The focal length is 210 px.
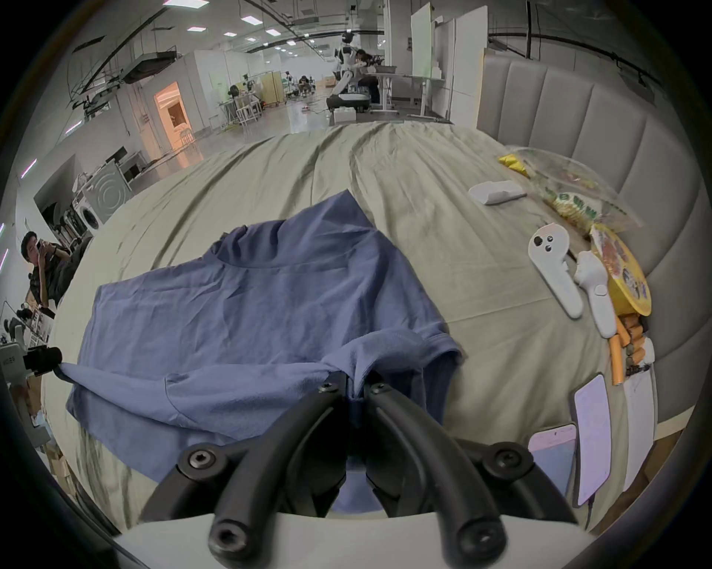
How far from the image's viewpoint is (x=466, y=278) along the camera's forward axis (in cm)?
19.7

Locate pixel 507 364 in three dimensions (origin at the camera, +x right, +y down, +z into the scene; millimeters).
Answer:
(140, 74, 154)

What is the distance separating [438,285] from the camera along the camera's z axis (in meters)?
0.20

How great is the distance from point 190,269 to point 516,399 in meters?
0.39

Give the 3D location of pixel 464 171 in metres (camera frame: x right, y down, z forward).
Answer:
(0.174, -0.182, 0.278)

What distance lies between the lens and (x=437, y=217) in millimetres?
236

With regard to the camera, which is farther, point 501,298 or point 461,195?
point 461,195

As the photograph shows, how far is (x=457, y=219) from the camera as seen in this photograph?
0.23 meters

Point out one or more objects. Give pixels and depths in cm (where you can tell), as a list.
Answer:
- shirt [250, 308]: 18.2 cm
- padded headboard [578, 115]

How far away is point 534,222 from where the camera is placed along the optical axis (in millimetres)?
222

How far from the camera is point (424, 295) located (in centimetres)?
18.6

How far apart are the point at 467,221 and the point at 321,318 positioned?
8.12 inches

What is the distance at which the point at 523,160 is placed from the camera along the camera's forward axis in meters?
0.30

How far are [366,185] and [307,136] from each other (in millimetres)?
227

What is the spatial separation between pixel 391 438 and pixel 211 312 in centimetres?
19.9

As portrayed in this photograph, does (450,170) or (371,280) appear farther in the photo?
(450,170)

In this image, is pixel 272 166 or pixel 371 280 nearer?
pixel 371 280

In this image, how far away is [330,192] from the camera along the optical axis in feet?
0.87
